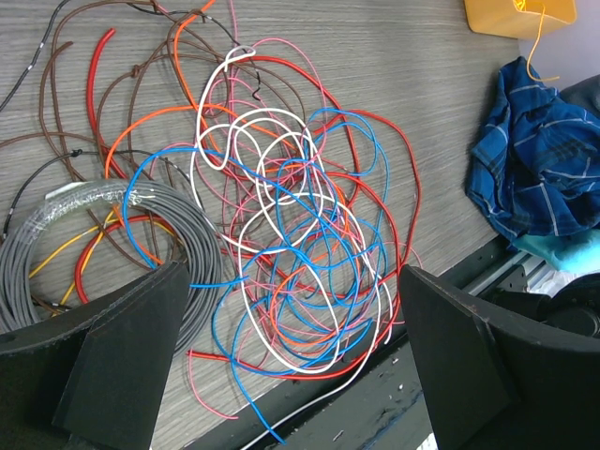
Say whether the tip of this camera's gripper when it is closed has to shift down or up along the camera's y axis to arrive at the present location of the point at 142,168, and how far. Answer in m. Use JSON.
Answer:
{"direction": "up", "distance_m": 0.053}

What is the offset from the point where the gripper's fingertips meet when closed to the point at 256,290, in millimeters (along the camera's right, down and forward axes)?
(-30, 29, 128)

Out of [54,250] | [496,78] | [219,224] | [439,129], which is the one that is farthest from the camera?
[496,78]

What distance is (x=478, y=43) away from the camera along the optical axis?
19.87 inches

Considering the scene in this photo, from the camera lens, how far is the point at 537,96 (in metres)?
0.483

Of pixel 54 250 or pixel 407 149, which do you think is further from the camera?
pixel 407 149

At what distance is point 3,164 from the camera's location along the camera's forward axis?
19.3 cm

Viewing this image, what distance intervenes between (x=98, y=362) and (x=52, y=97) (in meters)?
0.189

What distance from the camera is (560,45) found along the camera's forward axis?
0.583 meters

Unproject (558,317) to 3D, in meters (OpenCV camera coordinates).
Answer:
(0.270, 0.095, 0.382)

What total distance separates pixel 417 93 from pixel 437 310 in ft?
1.199

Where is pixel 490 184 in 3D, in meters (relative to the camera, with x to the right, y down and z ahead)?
(0.239, -0.054, 0.461)

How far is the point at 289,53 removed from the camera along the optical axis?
1.017 ft

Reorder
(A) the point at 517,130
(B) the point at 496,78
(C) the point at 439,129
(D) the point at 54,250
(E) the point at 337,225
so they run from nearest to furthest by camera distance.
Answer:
1. (D) the point at 54,250
2. (E) the point at 337,225
3. (C) the point at 439,129
4. (A) the point at 517,130
5. (B) the point at 496,78

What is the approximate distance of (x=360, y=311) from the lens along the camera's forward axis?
338 mm

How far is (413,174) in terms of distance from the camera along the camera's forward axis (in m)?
0.403

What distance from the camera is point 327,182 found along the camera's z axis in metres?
0.316

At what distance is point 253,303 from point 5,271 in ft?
0.491

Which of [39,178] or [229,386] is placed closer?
[39,178]

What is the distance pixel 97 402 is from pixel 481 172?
18.68 inches

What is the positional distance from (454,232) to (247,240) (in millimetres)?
281

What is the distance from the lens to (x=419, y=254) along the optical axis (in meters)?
0.400

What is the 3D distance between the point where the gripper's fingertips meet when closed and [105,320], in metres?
0.076

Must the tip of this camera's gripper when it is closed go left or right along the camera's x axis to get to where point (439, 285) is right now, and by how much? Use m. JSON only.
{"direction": "right", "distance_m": 0.045}

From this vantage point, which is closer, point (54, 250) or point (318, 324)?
point (54, 250)

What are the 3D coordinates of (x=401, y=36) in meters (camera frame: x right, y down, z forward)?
(0.111, -0.211, 0.403)

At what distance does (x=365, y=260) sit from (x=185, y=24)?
236 millimetres
